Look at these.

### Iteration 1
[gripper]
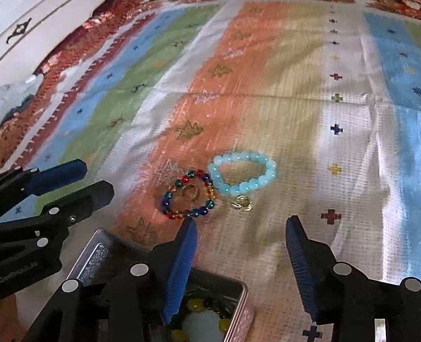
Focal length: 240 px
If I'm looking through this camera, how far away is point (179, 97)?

38 centimetres

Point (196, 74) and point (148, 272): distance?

38 centimetres

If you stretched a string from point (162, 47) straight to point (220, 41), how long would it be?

14 centimetres

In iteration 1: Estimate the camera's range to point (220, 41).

45 centimetres


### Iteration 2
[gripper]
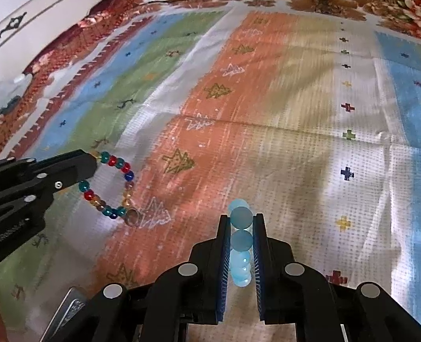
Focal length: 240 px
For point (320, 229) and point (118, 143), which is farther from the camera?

point (118, 143)

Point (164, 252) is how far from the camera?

23 centimetres

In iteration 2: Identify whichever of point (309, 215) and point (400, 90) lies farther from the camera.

point (400, 90)

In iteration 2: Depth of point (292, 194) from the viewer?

24 centimetres


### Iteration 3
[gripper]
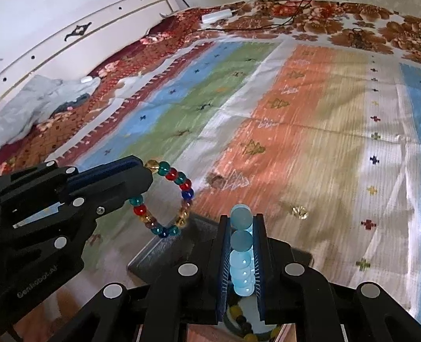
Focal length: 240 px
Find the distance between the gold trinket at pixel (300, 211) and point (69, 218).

26 centimetres


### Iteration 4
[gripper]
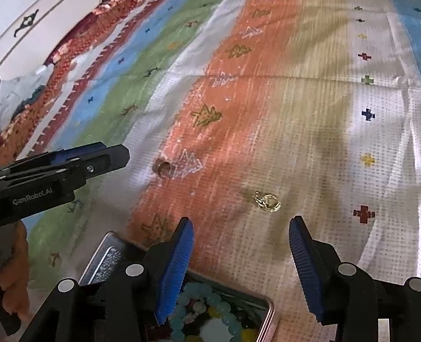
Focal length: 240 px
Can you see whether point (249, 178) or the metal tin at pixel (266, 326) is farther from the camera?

point (249, 178)

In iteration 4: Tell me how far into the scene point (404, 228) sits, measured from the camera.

15 centimetres


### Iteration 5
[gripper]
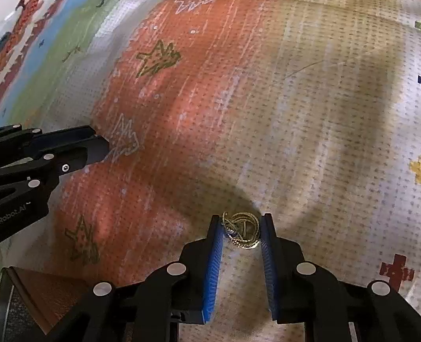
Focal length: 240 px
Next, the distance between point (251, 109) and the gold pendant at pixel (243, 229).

7 centimetres

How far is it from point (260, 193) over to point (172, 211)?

5 centimetres

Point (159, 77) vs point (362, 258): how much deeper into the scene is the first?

7 centimetres


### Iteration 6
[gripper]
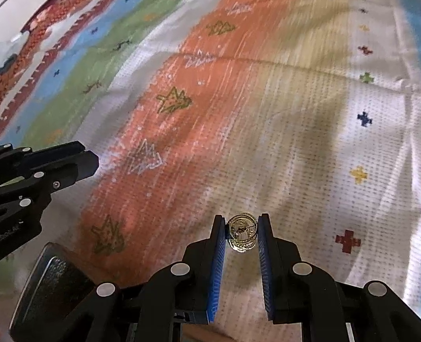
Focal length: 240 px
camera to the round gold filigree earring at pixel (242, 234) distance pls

12 centimetres

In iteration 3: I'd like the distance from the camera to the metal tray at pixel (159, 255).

23 centimetres

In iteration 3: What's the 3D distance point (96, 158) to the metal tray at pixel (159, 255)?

32 centimetres

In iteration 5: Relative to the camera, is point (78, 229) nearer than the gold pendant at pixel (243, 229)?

no

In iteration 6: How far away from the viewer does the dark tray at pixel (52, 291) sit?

14 centimetres

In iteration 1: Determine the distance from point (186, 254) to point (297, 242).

5 centimetres

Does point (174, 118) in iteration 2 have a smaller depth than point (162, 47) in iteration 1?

yes

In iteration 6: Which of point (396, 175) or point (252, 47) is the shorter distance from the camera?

point (396, 175)

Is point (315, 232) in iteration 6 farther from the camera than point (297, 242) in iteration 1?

yes

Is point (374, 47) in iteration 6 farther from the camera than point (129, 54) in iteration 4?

no

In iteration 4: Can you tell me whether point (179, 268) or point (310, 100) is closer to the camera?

point (179, 268)

